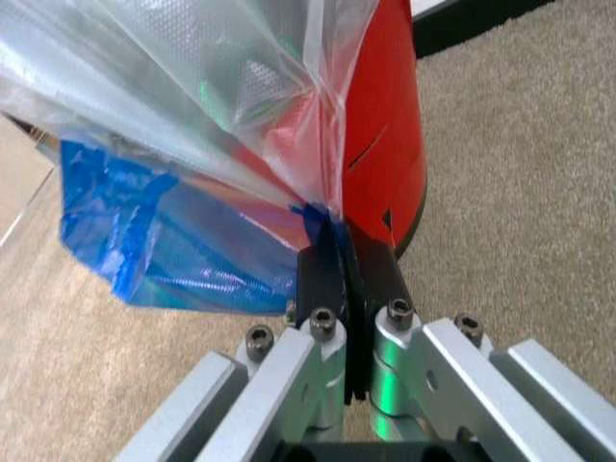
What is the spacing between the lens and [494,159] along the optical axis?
0.345 metres

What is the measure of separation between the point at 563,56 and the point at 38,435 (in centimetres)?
92.8

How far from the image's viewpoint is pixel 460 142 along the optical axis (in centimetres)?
37.8

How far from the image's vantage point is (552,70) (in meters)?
0.352

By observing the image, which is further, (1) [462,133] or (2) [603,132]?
(1) [462,133]

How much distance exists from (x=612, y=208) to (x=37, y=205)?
185.6 centimetres

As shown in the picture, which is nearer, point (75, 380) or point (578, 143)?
point (578, 143)

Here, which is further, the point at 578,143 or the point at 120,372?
the point at 120,372

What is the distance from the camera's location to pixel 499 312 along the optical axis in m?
0.280

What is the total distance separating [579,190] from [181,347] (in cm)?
51.4

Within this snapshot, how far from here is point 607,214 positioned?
26.7 centimetres

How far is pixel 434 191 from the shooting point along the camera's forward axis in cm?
36.9

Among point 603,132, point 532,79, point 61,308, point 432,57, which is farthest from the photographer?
point 61,308

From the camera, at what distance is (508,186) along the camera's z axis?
0.323 metres

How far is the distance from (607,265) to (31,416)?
0.913m

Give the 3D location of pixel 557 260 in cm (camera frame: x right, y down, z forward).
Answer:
(22.3, 1.8, 27.2)

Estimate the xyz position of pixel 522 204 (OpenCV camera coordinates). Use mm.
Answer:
(217, -21, 309)

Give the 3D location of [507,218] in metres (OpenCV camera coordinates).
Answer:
(0.203, -0.011, 0.311)

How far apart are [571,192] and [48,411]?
0.854 metres

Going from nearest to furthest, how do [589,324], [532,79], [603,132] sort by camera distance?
[589,324] → [603,132] → [532,79]

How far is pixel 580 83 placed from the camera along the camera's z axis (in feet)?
1.078

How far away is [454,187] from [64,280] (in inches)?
38.30

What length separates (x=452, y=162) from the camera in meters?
0.372
